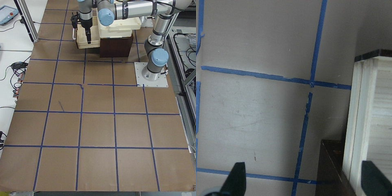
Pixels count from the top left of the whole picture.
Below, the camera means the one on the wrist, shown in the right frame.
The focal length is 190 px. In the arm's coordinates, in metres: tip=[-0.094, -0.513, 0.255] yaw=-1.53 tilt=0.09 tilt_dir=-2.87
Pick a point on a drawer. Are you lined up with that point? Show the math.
Drawer: pixel (384, 122)
Going straight down, the gripper lands at: (290, 101)
Offset right in the image ≈ 0.150 m
Offset up in the image ≈ -0.012 m
Image right, in the arm's axes = (cos(yaw), sin(yaw)) = (cos(-1.53), sin(-1.53)) = (0.041, -0.999)
Image up, in the arm's axes = (-sin(yaw), cos(yaw)) = (0.999, 0.041)
Move = offset right · image right + offset up · image up = 0.150 · (0.041, -0.999) + (-0.012) · (0.999, 0.041) = (-0.006, -0.150) m
Goal = tip + move = (-0.094, -0.513) + (-0.006, -0.150) = (-0.100, -0.663) m
Length of the move = √((-0.006)² + (-0.150)²) = 0.150 m
Lined up (within 0.02 m)? 0.150 ≥ 0.02, so no
